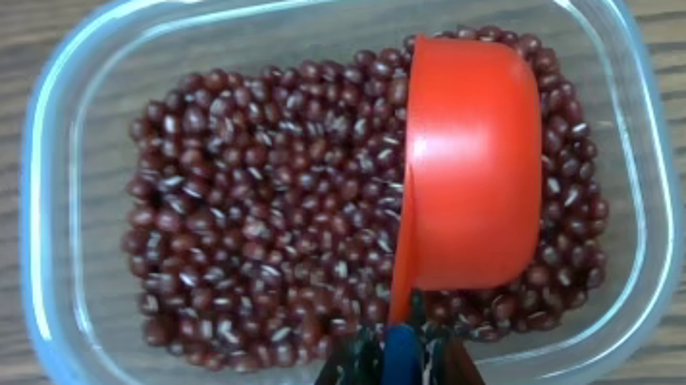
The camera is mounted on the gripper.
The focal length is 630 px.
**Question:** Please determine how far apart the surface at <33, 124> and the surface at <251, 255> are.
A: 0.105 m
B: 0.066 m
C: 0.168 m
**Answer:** B

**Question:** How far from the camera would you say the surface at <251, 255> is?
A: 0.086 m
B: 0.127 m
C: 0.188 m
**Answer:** C

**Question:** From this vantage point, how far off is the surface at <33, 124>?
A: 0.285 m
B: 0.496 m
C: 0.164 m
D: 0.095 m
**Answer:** C

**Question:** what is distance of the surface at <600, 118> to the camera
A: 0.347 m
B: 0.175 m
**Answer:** B

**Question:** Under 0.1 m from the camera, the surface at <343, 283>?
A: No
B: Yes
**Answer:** A

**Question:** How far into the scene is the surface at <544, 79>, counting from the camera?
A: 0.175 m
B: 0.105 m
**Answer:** A

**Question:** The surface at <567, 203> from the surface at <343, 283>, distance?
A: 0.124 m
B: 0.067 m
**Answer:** B

